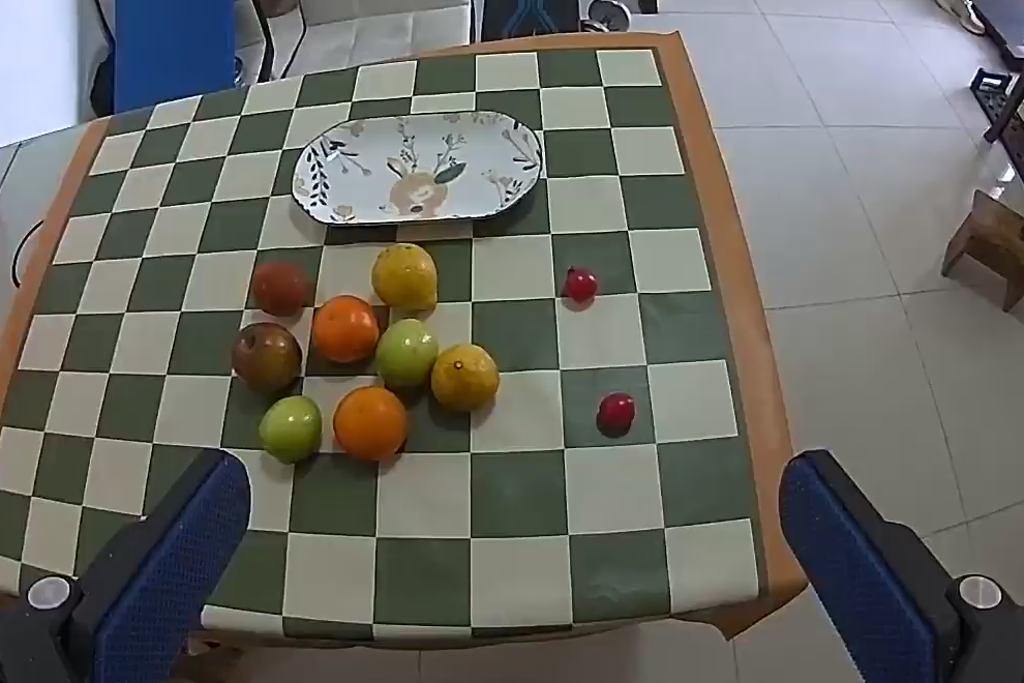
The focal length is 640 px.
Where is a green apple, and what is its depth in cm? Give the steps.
Position in the image: (405, 351)
Edges: (395, 386), (417, 320)
Size in pixels = √((417 − 395)² + (386 − 320)²) = 70 px
Real size ≈ 6.0 cm
Distance = focal length × real size ÷ size in pixels = 640 × 6.0 ÷ 70 = 54.9 cm
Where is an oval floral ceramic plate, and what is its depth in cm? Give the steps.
Position in the image: (452, 164)
Edges: (294, 175), (541, 160)
Size in pixels = √((541 − 294)² + (175 − 160)²) = 247 px
Real size ≈ 27.6 cm
Distance = focal length × real size ÷ size in pixels = 640 × 27.6 ÷ 247 = 71.5 cm
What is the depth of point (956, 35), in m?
1.997
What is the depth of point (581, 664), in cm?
100.1
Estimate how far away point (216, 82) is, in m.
1.192
